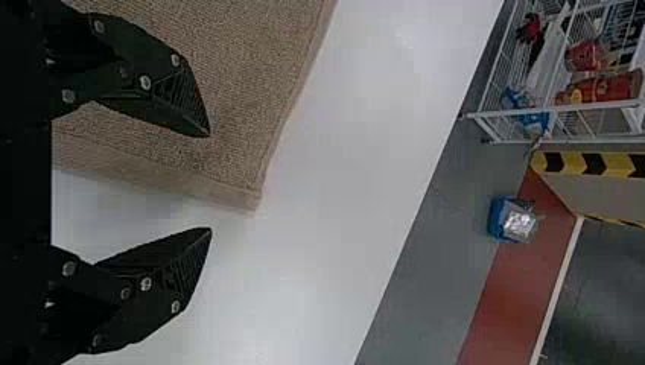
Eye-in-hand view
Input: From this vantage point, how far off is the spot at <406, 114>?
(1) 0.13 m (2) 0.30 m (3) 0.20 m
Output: 2
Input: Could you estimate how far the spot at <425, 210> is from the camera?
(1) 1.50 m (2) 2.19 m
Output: 1
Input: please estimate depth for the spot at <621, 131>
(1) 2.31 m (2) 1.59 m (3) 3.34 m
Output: 2
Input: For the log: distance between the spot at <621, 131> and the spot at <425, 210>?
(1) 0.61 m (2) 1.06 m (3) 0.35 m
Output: 2
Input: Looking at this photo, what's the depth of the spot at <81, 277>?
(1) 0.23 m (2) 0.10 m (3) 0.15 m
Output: 2
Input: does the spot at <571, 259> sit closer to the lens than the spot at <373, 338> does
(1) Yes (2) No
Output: 2
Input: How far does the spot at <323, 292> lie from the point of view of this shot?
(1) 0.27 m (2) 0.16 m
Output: 1
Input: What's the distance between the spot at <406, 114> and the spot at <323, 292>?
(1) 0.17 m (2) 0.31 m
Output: 1
